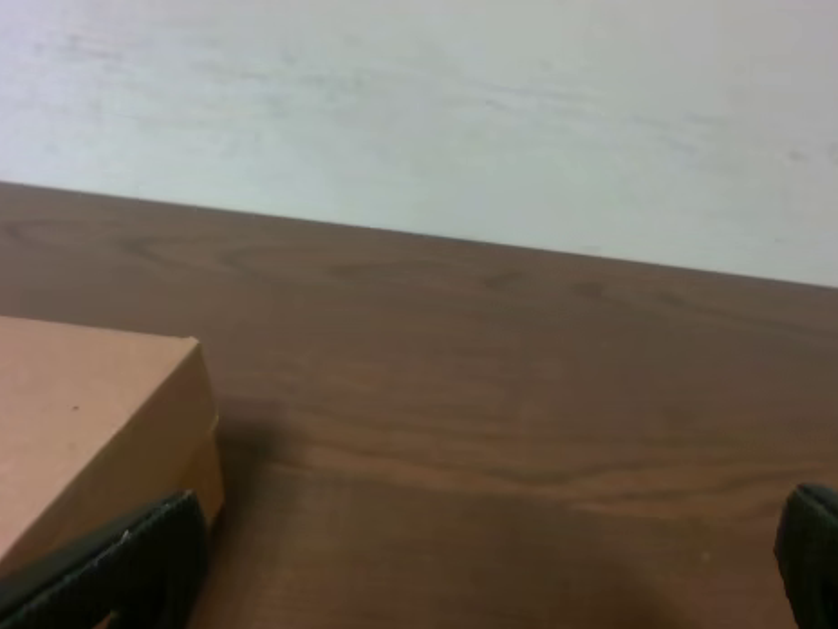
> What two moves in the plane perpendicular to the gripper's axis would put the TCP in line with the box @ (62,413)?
left 0.143 m, then down 0.040 m
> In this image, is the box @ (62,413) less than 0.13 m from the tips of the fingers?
nope
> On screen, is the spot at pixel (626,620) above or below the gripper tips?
below
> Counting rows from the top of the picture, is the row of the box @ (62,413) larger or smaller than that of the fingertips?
smaller
